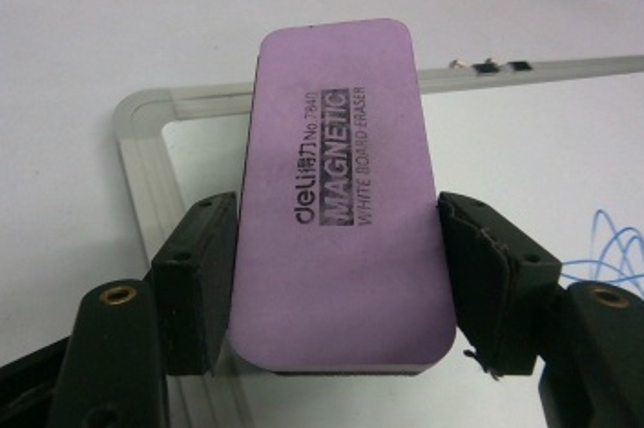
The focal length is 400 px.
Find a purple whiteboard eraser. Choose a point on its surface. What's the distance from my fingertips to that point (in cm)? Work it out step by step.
Where the fingertips would meet: at (333, 236), depth ≈ 11.4 cm
Purple whiteboard eraser: at (343, 310), depth ≈ 8.0 cm
Ahead = object depth - fingertip depth = 8.0 - 11.4 = -3.4 cm
Right of the fingertips ≈ -0.1 cm
Down from the fingertips ≈ 1.3 cm
Straight-line distance = √(ahead² + right² + down²) = √((-3.4)² + (-0.1)² + 1.3²) = 3.6 cm
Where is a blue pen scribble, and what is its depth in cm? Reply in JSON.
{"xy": [628, 270], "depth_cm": 19.5}
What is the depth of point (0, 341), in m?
0.12
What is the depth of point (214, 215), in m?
0.08
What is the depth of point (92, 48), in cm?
18.6
